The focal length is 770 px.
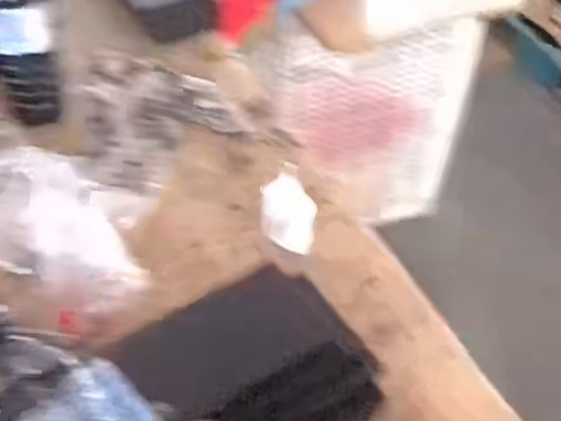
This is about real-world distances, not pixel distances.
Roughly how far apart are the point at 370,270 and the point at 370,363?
5.72 inches

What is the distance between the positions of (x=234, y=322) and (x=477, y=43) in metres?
1.01

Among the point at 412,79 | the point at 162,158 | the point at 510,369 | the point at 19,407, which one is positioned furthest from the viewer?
the point at 510,369

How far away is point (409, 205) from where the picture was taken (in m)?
1.63

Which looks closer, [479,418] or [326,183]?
[479,418]

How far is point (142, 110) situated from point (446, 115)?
817mm

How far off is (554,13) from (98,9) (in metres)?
1.31

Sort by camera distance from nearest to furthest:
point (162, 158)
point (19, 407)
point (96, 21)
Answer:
point (19, 407)
point (162, 158)
point (96, 21)

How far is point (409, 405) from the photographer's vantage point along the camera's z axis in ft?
2.07

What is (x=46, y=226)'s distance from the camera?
66.5 cm

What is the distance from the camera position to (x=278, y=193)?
0.70 meters

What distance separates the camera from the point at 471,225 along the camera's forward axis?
6.435ft

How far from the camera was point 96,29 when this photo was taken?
3.029 feet

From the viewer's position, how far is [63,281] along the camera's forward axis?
678mm

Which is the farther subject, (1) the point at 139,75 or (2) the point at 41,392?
(1) the point at 139,75

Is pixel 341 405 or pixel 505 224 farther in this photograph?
pixel 505 224

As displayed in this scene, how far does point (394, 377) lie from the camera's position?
0.65 meters

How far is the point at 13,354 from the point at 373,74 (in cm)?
113.8

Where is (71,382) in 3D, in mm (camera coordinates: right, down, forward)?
(-99, 82, 361)

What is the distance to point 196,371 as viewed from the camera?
1.779 ft

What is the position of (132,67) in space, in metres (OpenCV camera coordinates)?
(-0.166, -0.160, 0.869)

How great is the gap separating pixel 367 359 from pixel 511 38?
139.5 centimetres

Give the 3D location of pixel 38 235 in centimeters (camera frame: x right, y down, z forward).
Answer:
(-21.0, 2.2, 66.3)
